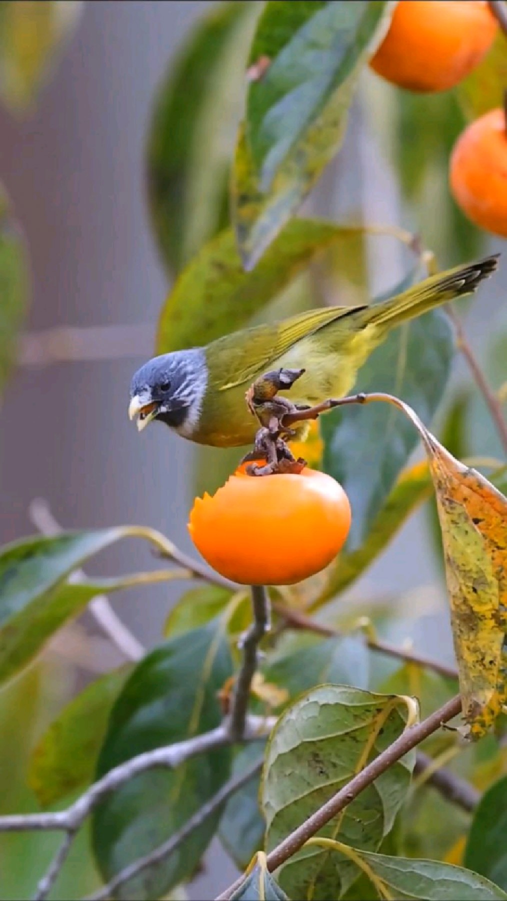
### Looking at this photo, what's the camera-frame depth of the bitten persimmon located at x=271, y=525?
~29 inches

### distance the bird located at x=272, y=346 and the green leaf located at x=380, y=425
~4 inches

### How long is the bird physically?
~9 inches

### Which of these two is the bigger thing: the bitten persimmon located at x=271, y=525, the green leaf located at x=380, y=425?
the green leaf

